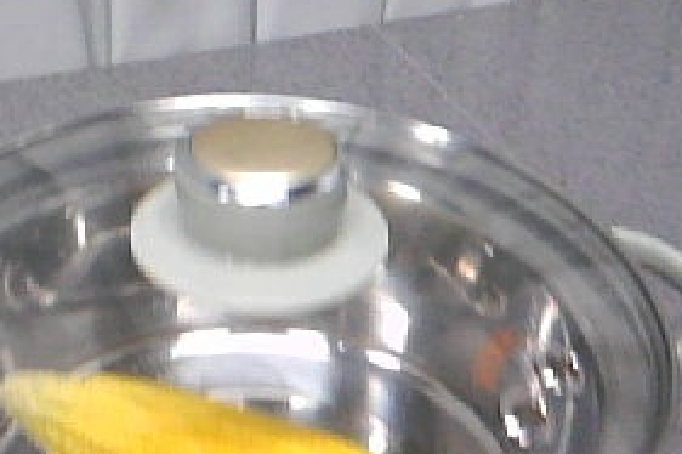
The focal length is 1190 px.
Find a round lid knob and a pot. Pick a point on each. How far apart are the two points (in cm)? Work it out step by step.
Round lid knob: pixel (260, 180), depth ~ 29.6 cm
Pot: pixel (331, 265), depth ~ 31.5 cm
Difference across the image ~ 2.6 cm
Depth difference = 31.5 - 29.6 = 1.9 cm
Distance = sqrt(difference across the image**2 + depth difference**2) = sqrt(2.6**2 + 1.9**2) = 3.2 cm
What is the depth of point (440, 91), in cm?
73.6
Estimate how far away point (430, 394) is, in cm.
41.5
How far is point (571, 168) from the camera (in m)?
0.67
